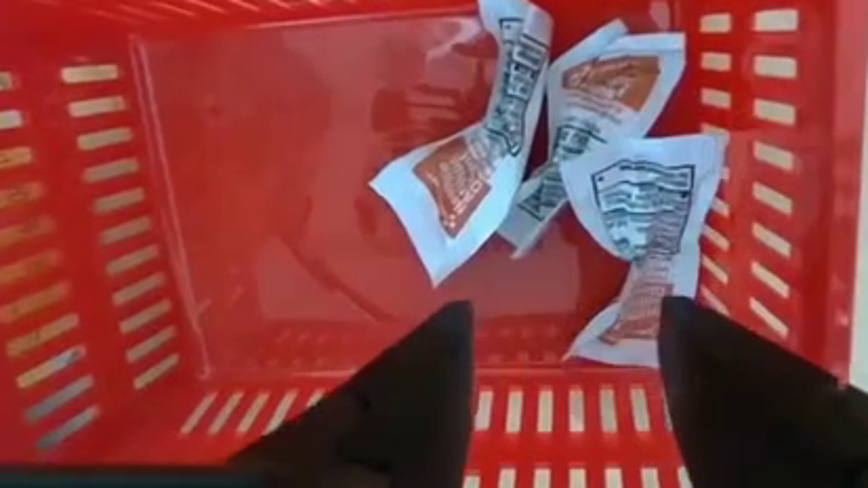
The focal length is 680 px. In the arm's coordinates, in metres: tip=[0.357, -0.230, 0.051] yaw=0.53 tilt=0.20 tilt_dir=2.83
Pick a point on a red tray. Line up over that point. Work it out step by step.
Red tray: at (76, 17)
Spot straight below the gripper: (571, 244)
Offset right in the image ≈ -0.098 m
Offset up in the image ≈ 0.049 m
Image right, in the arm's axes = (cos(yaw), sin(yaw)) = (cos(0.53), sin(0.53)) = (0.863, 0.506)
Image up, in the arm's axes = (-sin(yaw), cos(yaw)) = (-0.506, 0.863)
Move = offset right · image right + offset up · image up = -0.098 · (0.863, 0.506) + 0.049 · (-0.506, 0.863) = (-0.109, -0.007) m
New position = tip + move = (0.357, -0.230) + (-0.109, -0.007) = (0.248, -0.237) m
Length of the move = √((-0.109)² + (-0.007)²) = 0.109 m
Lined up before the move (within 0.02 m)? 0.109 ≥ 0.02, so no
